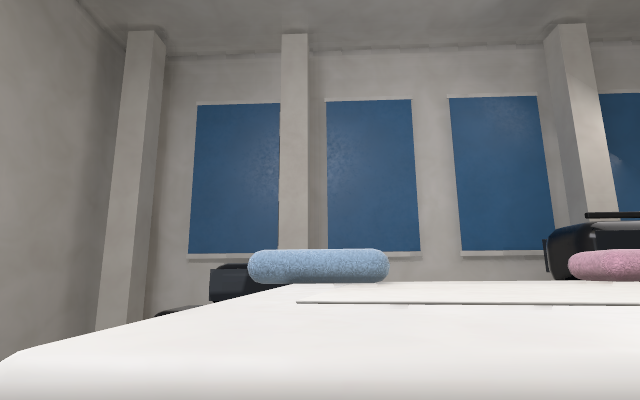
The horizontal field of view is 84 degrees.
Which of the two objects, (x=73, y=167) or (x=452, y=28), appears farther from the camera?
(x=452, y=28)

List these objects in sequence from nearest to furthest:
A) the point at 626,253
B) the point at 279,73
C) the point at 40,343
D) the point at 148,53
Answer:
the point at 626,253 → the point at 40,343 → the point at 148,53 → the point at 279,73

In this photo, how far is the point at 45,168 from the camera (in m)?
2.894

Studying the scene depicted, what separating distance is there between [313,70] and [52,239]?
9.707 feet

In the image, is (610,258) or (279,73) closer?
(610,258)

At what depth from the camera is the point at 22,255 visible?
2.668 m

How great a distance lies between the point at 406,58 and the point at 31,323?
4.221m

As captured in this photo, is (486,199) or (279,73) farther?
(279,73)

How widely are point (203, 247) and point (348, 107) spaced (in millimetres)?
2082

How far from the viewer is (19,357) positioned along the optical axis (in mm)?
127

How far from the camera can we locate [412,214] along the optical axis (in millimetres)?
3560

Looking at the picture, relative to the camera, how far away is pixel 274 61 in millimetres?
4045

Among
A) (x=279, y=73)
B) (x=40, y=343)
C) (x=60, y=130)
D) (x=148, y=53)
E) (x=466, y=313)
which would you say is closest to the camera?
(x=466, y=313)

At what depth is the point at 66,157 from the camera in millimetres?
3122

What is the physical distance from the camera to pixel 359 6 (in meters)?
3.372

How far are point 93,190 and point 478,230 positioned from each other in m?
3.752

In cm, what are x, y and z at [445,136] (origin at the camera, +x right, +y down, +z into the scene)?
(132.1, -66.9, 377.9)

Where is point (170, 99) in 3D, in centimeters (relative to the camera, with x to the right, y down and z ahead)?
(-166.9, -112.2, 400.9)

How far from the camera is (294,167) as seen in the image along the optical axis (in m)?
3.315

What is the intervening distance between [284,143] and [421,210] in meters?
1.525

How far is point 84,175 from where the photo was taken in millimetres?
3343

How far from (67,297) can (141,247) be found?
724 mm

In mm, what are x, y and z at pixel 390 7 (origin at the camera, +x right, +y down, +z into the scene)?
(665, -1817, 3388)
